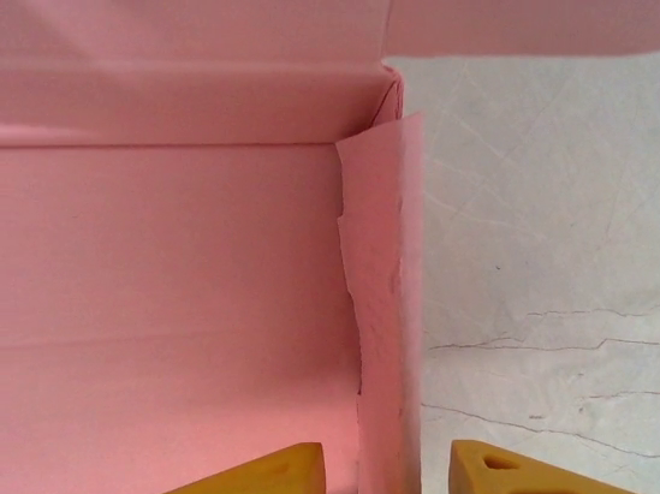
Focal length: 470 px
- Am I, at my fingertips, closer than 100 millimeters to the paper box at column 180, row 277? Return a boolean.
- true
